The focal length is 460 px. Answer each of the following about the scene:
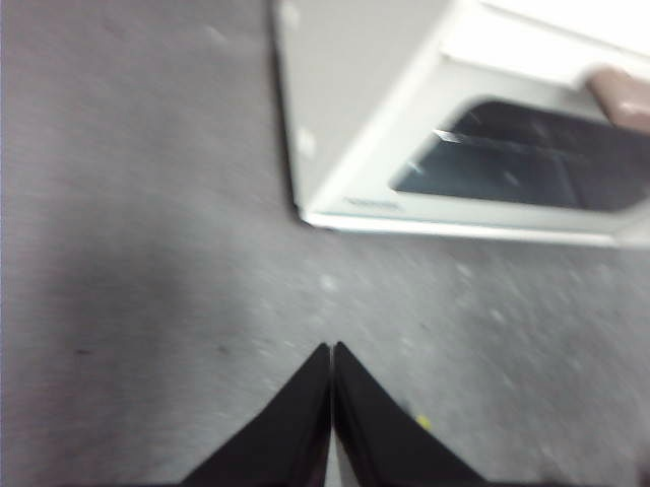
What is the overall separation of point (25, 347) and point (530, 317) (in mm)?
355

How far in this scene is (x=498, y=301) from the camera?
380mm

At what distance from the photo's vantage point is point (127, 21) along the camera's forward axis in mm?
366

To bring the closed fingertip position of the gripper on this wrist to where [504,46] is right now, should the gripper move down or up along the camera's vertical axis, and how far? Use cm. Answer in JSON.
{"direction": "up", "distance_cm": 11.0}

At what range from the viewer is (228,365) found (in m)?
0.27

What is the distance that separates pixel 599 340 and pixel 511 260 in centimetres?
10.3

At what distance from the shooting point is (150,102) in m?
0.34

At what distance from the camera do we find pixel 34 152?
0.945ft

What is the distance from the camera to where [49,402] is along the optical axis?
232mm

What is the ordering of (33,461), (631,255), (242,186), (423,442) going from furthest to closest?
1. (631,255)
2. (242,186)
3. (33,461)
4. (423,442)

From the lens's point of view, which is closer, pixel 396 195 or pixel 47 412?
pixel 47 412

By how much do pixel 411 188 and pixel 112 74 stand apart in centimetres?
23.2

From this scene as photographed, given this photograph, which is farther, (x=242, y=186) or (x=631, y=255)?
(x=631, y=255)

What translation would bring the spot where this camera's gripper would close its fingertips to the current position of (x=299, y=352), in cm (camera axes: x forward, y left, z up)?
(17.1, 2.3, -4.0)

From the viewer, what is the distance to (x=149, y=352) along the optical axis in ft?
0.85

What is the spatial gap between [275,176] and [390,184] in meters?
0.10

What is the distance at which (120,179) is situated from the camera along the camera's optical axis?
30.2cm

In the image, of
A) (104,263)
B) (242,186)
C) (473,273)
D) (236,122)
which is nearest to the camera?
(104,263)

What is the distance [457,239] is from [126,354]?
0.882 ft

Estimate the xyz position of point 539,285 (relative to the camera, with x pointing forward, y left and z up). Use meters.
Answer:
(0.408, -0.182, -0.037)

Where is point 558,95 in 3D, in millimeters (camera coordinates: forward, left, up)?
(225, -109, 72)

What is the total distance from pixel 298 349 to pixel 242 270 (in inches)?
2.50

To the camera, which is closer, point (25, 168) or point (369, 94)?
point (369, 94)

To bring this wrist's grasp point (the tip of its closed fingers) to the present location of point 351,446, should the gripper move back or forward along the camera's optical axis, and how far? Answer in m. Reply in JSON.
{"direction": "back", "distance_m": 0.040}

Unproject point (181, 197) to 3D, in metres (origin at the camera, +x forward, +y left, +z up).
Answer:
(0.313, 0.102, 0.032)

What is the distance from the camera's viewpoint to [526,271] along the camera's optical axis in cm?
41.0

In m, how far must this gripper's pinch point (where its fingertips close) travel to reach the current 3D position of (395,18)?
0.15
